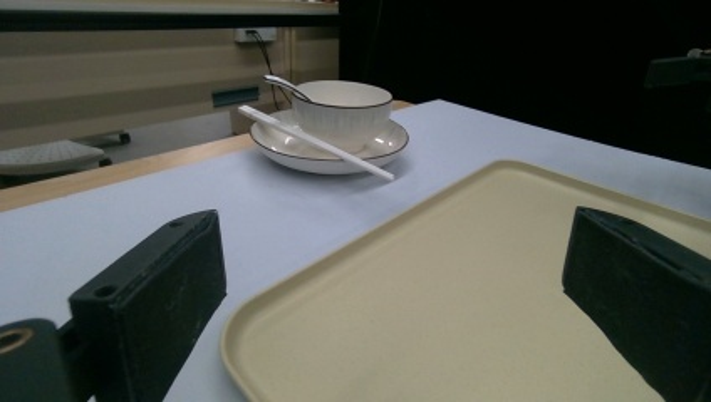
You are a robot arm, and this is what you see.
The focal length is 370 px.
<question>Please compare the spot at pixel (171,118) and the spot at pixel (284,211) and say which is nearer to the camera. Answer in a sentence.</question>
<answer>Comparing how far the spot at pixel (171,118) and the spot at pixel (284,211) are from the camera, the nearer is the spot at pixel (284,211).</answer>
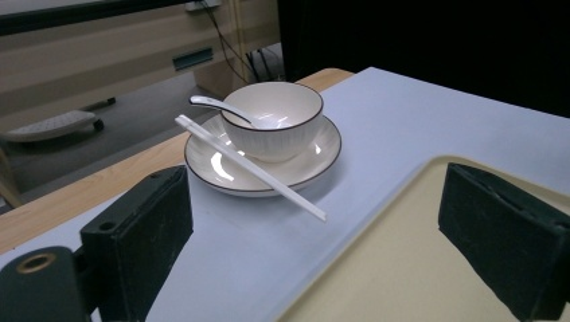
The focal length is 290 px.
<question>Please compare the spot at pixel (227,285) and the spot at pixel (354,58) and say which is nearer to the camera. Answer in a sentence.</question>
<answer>Comparing how far the spot at pixel (227,285) and the spot at pixel (354,58) are from the camera, the nearer is the spot at pixel (227,285).</answer>
